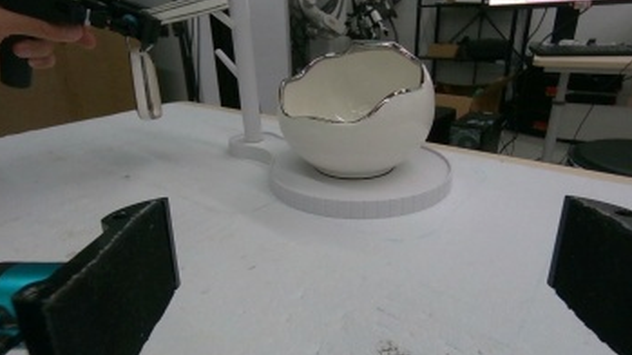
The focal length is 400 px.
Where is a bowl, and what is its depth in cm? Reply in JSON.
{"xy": [355, 105], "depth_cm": 38.7}
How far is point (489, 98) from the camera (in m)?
2.551
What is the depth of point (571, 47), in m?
1.290
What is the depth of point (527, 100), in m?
2.533
